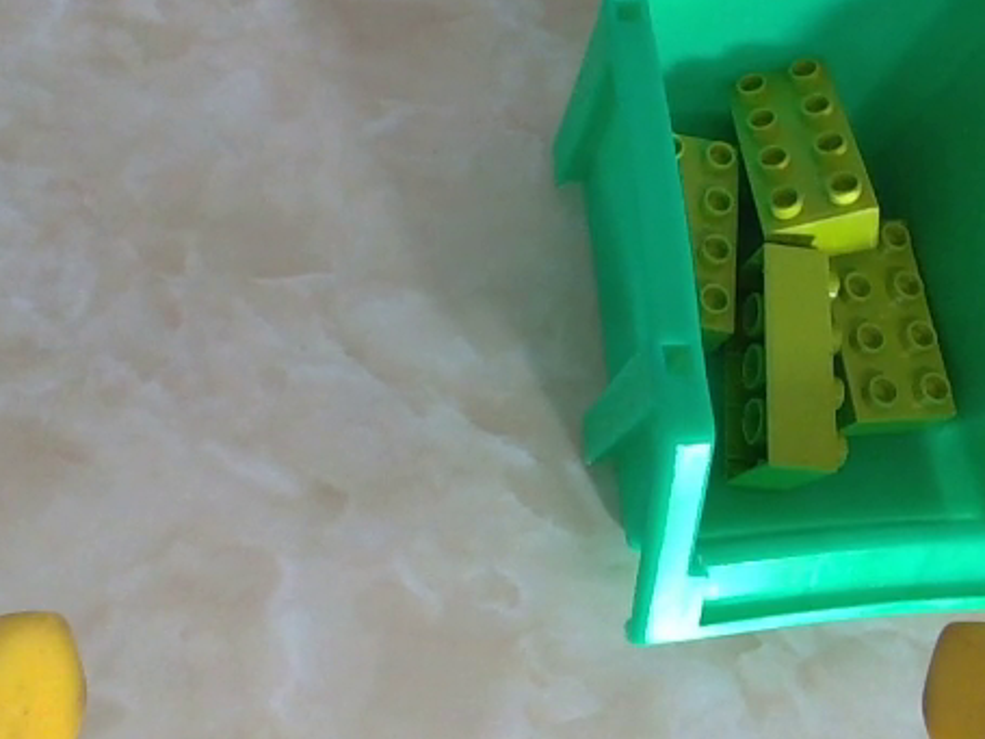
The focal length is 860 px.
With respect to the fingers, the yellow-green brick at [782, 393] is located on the right.
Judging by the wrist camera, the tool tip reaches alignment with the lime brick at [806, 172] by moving up.
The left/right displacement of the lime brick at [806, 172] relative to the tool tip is 88 millimeters to the right.
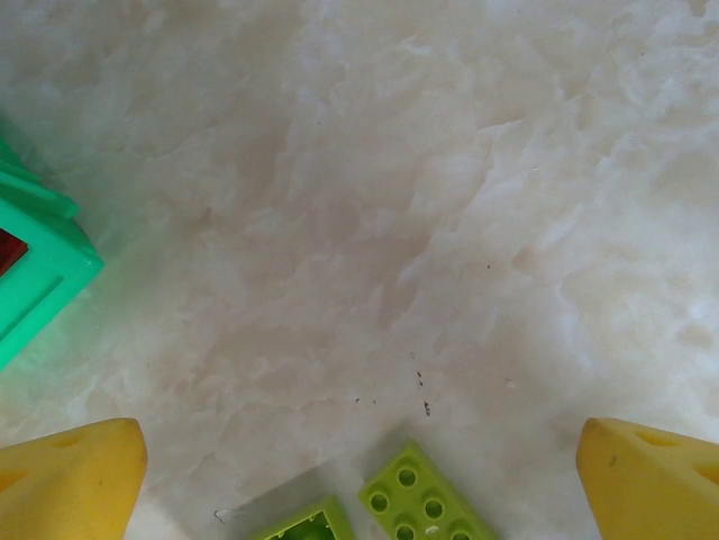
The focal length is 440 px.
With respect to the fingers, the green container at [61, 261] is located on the left.
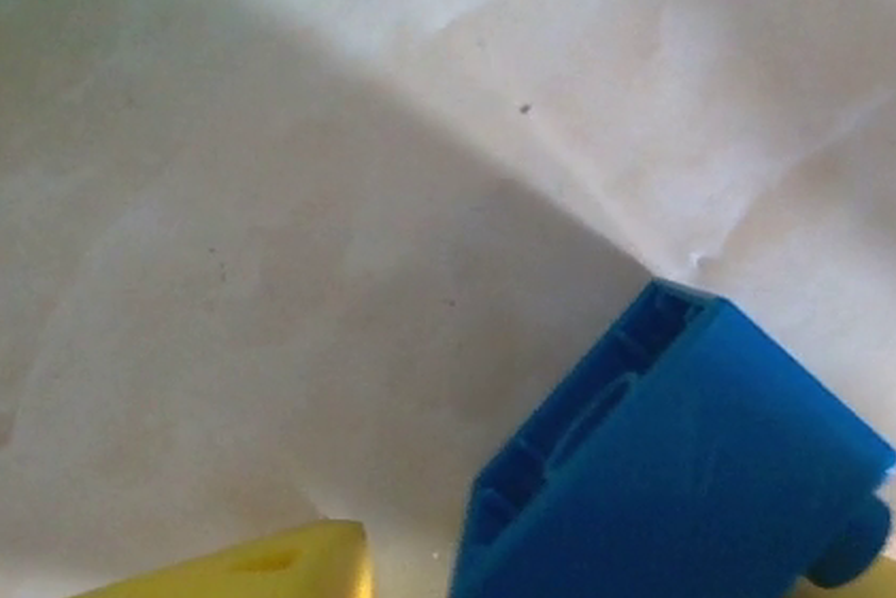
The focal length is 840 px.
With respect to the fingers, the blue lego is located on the right.
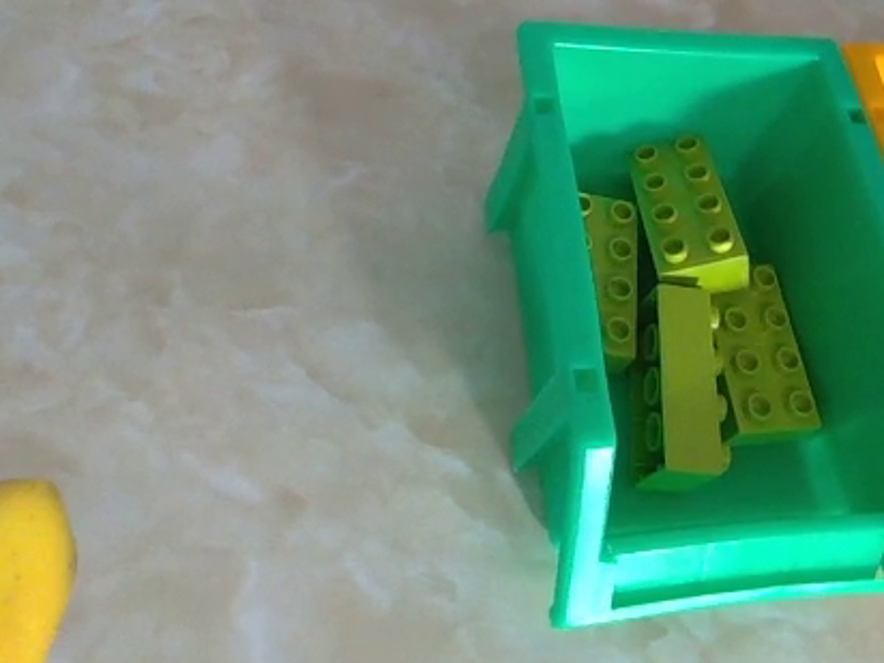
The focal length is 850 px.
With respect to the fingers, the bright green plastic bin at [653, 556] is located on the right.
